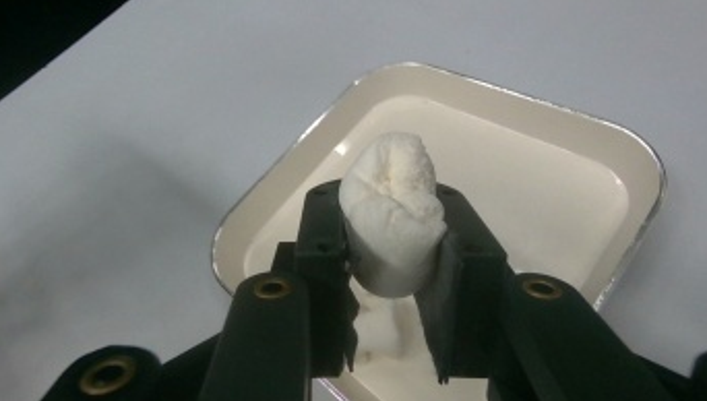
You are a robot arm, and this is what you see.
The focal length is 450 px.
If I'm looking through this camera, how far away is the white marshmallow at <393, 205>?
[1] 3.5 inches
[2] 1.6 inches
[1] 3.5 inches
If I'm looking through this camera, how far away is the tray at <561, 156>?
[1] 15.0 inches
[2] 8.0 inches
[2] 8.0 inches
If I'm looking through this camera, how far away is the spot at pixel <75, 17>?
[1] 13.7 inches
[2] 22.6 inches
[2] 22.6 inches
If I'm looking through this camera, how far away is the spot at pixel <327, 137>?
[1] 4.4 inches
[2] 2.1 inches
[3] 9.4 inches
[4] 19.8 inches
[3] 9.4 inches
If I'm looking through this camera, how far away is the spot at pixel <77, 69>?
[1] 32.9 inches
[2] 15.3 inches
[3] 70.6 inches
[2] 15.3 inches
